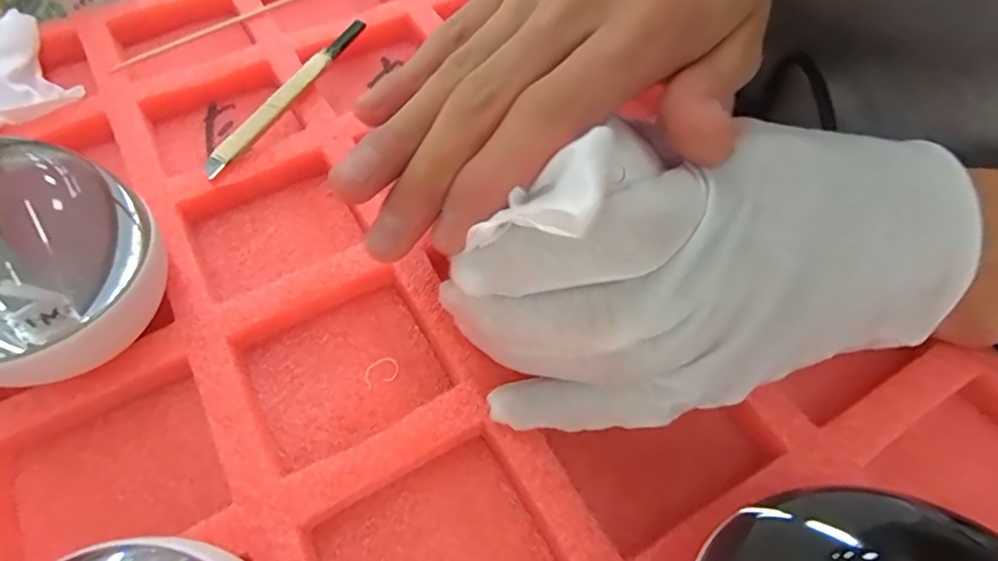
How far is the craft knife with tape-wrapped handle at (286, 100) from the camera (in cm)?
23.8
